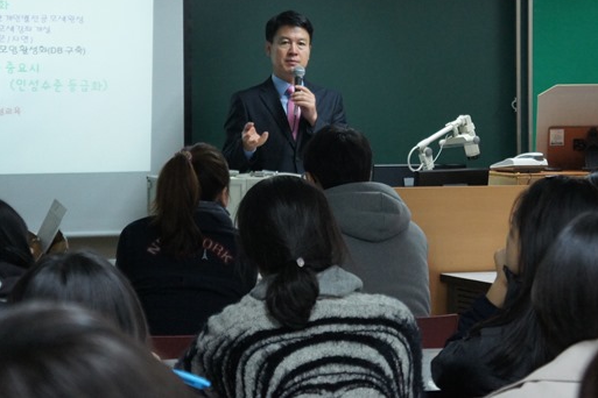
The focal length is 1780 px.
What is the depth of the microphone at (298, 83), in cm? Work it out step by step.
Opposite edges: (298, 65), (298, 113)
Physical size across the view ≈ 18.1 cm
Size in pixels = 113 − 65 = 48 px
Distance = focal length × physical size / size in pixels = 1780 × 18.1 / 48 = 671.2 cm
